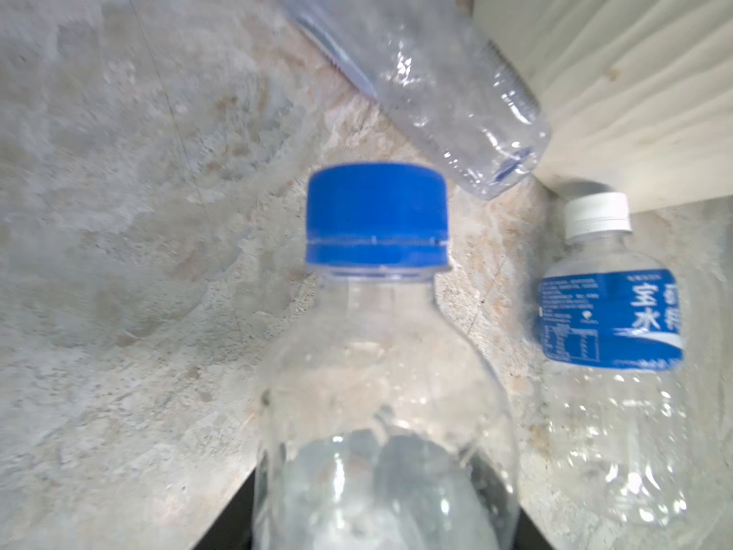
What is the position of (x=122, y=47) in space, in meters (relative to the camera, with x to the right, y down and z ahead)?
(-0.124, -0.107, 0.159)

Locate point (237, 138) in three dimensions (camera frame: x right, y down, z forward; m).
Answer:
(-0.070, -0.069, 0.170)

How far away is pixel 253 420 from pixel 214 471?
2.9 cm

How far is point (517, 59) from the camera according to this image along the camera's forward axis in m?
0.17

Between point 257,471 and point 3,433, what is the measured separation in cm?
14.8

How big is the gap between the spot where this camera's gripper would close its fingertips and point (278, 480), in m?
0.05

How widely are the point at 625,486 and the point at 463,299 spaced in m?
0.12

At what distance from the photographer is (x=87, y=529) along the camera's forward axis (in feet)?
0.47

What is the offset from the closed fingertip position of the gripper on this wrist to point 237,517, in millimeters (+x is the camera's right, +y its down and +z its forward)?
(-27, -5, -28)

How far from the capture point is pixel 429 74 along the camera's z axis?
15.1 centimetres

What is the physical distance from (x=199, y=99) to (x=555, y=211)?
0.23 m

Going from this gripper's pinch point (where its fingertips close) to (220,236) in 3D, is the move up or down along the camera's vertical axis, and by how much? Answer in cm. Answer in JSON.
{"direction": "up", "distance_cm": 7.2}

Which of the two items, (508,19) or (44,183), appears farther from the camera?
(508,19)

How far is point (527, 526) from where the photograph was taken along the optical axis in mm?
63

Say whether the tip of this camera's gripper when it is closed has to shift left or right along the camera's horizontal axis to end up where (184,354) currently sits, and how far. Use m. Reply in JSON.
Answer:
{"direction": "left", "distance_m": 0.092}

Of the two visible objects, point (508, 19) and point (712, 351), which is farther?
point (712, 351)

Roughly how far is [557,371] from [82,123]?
284 millimetres

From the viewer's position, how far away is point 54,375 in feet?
0.47

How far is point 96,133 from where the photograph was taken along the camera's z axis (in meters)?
0.15

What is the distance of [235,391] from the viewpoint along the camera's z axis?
0.16 metres

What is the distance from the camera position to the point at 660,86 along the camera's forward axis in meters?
0.12

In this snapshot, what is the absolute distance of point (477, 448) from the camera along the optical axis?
52 mm

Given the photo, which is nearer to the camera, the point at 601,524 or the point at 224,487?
the point at 224,487

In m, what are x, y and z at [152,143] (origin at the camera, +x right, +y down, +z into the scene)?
(-0.109, -0.063, 0.160)

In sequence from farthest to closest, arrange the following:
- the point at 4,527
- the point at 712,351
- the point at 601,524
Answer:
the point at 712,351 → the point at 601,524 → the point at 4,527

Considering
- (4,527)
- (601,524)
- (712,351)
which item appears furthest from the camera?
(712,351)

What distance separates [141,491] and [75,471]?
30mm
